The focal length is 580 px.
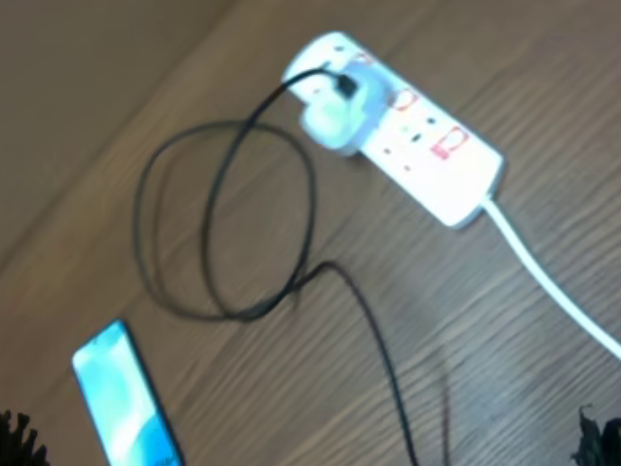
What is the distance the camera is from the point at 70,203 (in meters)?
0.63

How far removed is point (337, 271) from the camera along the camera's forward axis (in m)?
0.49

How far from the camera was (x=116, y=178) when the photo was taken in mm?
610

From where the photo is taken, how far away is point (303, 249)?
1.642ft

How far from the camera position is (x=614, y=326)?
0.39 meters

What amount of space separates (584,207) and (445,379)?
162mm

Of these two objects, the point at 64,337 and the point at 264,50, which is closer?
the point at 264,50

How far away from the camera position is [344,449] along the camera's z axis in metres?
0.46

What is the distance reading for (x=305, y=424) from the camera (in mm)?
476

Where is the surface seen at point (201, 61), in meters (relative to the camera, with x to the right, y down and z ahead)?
(-0.110, -0.174, 0.586)

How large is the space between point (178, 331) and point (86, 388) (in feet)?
0.39

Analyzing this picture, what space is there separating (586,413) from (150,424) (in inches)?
14.48

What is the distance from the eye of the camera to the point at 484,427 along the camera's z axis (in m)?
0.42

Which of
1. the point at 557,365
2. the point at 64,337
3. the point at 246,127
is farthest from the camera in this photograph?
the point at 64,337

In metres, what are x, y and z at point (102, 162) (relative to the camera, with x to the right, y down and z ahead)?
(-0.223, -0.076, 0.623)

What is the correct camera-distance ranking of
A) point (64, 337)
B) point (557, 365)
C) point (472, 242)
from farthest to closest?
point (64, 337), point (472, 242), point (557, 365)

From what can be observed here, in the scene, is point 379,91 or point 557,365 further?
point 379,91

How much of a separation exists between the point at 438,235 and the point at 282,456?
0.22 metres

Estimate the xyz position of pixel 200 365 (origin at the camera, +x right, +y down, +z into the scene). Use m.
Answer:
(-0.100, 0.121, 0.529)

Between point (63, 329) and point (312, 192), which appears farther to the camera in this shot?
point (63, 329)

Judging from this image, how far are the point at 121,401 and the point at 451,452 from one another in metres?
0.31

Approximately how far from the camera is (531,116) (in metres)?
0.44

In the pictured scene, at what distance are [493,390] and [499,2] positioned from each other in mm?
305
